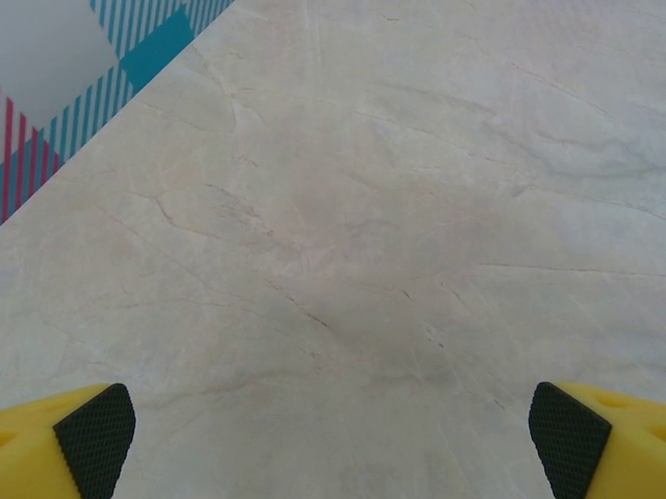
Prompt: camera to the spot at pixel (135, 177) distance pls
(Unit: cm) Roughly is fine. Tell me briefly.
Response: Depth: 24 cm.

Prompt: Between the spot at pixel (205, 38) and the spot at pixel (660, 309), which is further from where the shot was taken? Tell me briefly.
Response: The spot at pixel (205, 38) is deeper.

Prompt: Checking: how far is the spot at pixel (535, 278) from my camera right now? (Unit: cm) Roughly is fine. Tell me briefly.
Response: 19 cm.

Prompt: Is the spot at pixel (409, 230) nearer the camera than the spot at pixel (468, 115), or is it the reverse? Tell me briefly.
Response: the spot at pixel (409, 230)

